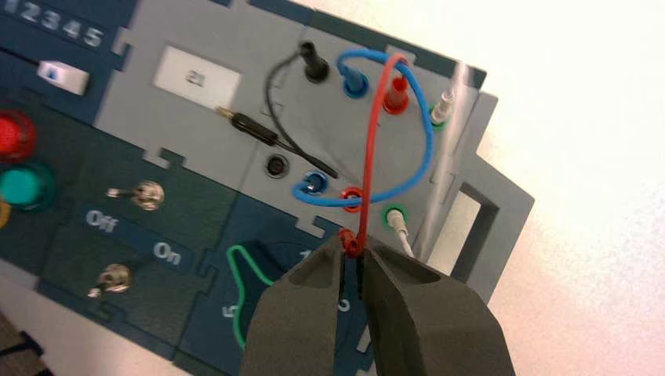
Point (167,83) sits 19.4 centimetres from the camera.
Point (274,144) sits 17.8 centimetres from the camera.
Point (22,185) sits 19.7 centimetres from the camera.
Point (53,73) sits 18.5 centimetres from the camera.
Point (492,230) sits 17.3 centimetres from the camera.
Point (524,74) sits 25.1 centimetres from the camera.
